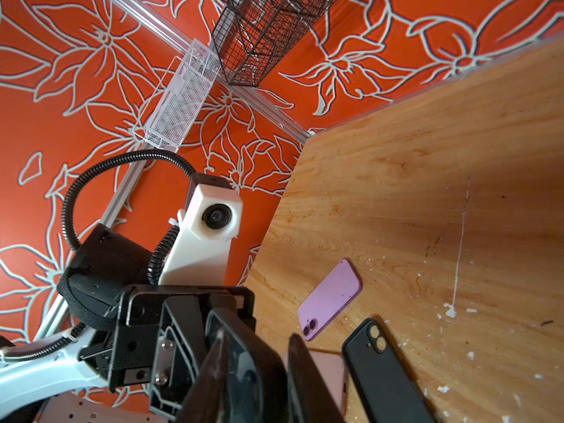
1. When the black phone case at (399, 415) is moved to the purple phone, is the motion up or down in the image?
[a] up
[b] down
a
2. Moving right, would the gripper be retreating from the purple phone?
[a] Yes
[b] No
b
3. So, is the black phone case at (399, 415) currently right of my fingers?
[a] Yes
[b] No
a
